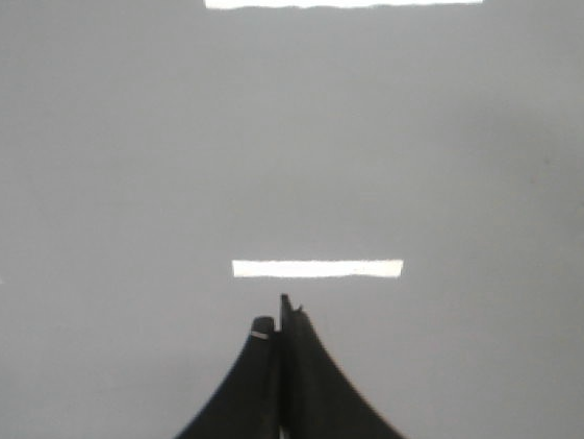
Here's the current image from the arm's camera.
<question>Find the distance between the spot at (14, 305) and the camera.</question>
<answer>0.39 m</answer>
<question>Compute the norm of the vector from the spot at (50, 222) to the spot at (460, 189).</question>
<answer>0.33 m</answer>
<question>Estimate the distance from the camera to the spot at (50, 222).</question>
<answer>0.40 m</answer>
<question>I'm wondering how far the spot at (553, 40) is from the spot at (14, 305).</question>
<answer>0.48 m</answer>
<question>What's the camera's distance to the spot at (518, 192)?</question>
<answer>0.42 m</answer>
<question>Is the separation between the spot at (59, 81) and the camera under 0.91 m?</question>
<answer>Yes</answer>
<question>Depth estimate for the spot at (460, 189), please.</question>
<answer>0.41 m</answer>
